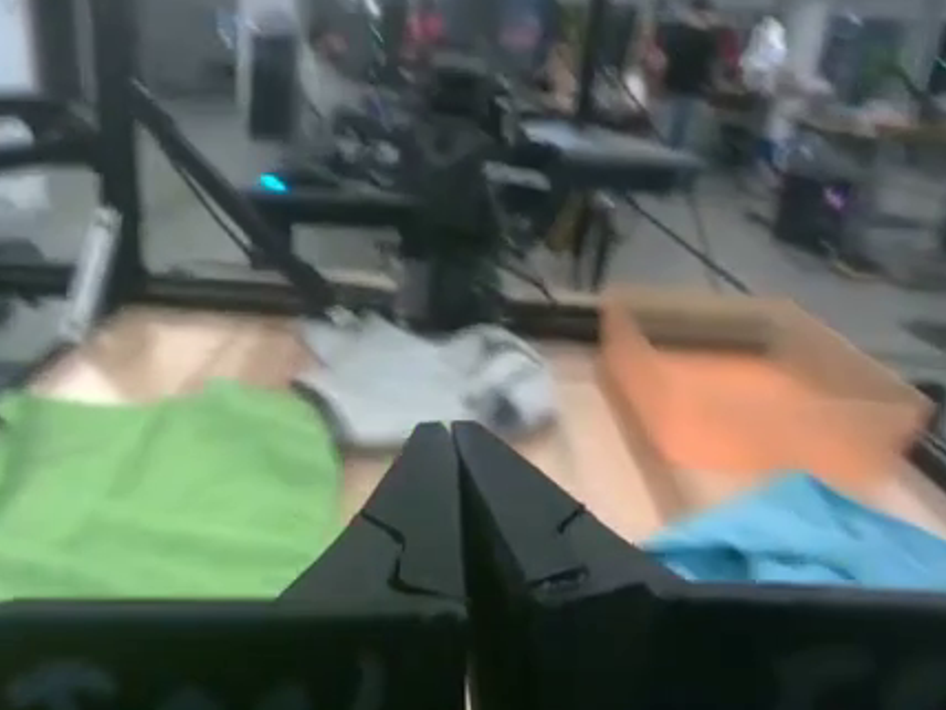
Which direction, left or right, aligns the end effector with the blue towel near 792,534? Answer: Right.
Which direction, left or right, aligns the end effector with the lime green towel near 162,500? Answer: Left.
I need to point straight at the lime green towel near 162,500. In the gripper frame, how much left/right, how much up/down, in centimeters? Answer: 14.7 centimeters left, 21.3 centimeters down.
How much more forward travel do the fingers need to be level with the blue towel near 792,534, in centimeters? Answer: 25.6 centimeters.
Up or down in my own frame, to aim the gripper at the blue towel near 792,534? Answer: Down.
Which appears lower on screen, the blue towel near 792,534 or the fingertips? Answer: The blue towel near 792,534.
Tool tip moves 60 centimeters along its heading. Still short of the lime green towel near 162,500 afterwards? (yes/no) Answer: No.
